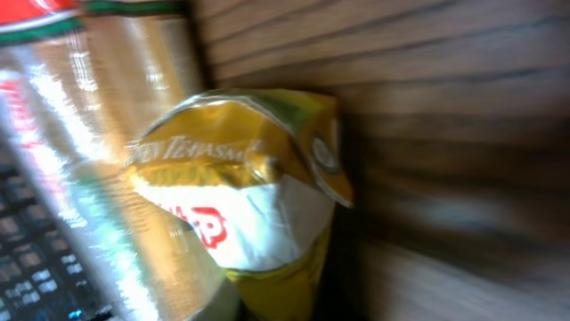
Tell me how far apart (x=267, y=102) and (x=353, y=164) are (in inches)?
1.28

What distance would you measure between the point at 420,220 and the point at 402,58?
41 mm

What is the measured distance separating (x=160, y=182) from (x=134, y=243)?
8.3cm

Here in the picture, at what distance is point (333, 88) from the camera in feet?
0.247

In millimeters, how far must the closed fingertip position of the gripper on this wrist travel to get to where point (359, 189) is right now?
36

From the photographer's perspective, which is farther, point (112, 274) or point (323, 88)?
point (112, 274)

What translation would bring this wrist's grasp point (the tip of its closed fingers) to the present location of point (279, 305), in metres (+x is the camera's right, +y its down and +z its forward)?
(-0.001, -0.002, -0.031)

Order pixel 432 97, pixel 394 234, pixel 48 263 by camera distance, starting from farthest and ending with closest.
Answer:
pixel 48 263 → pixel 394 234 → pixel 432 97

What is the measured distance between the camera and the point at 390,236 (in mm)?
84

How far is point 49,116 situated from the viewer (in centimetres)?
10.7

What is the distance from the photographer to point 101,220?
125mm

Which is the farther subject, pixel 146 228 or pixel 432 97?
pixel 146 228

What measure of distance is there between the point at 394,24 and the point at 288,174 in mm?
38

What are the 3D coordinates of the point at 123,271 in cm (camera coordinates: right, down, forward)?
(-7.3, 5.2, 13.2)

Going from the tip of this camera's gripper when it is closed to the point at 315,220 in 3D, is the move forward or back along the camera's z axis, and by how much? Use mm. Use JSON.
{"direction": "back", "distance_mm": 33}

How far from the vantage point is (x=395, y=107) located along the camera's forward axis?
0.218 ft

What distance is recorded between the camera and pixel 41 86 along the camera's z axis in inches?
3.97

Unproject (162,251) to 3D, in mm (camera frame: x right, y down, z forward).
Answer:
(-52, 40, 126)

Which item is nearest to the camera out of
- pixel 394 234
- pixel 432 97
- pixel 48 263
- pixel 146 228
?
pixel 432 97

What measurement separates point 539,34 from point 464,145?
2.3 cm

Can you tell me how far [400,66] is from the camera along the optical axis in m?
0.062

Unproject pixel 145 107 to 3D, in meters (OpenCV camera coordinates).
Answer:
(-0.050, -0.019, 0.104)

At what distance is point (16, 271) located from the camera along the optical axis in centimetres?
31.0

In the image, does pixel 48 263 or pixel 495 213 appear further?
pixel 48 263

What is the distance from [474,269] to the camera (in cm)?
7.1

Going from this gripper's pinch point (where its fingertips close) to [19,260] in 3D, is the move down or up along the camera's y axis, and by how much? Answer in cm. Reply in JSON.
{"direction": "down", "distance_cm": 7.6}

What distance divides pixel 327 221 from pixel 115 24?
8.8 cm
